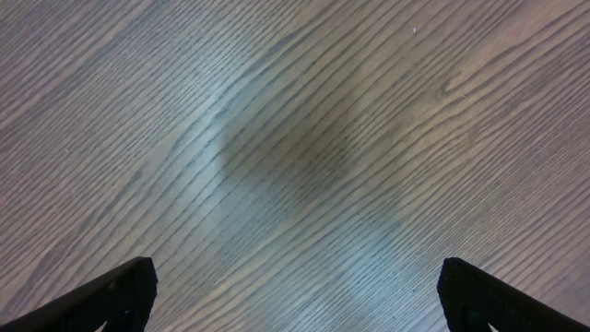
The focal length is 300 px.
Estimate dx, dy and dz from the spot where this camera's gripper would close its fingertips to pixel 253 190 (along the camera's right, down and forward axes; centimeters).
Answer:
(-3.4, -1.3, 16.7)

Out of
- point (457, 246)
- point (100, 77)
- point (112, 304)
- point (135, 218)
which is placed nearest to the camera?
point (112, 304)

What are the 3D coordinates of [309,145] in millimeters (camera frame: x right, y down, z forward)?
(15, -17, 259)

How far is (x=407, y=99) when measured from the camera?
0.260 metres

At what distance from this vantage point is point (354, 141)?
0.262 metres

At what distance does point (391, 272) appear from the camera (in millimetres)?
287

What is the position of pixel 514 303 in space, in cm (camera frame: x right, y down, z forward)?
(4.8, 3.0, 6.4)

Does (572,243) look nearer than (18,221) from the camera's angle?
No

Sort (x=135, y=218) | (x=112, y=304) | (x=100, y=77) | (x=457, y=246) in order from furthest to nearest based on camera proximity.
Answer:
1. (x=457, y=246)
2. (x=135, y=218)
3. (x=100, y=77)
4. (x=112, y=304)

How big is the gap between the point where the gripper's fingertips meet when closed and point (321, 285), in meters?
0.206

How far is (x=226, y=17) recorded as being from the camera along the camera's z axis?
23.7cm

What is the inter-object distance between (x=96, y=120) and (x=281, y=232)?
181mm

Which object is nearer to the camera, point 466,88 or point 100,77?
point 100,77

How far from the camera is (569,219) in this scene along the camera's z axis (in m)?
0.295

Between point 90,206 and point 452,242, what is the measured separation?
1.083 feet

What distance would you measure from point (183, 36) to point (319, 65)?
0.111m

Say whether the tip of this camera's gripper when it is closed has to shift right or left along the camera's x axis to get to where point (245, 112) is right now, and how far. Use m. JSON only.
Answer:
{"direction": "left", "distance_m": 0.039}

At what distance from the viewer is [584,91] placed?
274mm

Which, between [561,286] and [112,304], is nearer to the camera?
[112,304]

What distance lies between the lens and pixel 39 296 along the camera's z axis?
261mm

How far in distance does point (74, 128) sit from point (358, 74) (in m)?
0.238

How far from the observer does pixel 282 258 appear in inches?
10.82

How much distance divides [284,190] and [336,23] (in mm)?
146

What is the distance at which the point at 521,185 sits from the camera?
284 mm

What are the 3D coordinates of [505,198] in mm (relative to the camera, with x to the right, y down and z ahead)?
(205, 33, 285)

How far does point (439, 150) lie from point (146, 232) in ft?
0.890

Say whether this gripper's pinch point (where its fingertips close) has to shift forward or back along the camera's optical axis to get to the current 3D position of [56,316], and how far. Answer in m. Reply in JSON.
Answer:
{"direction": "back", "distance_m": 0.036}
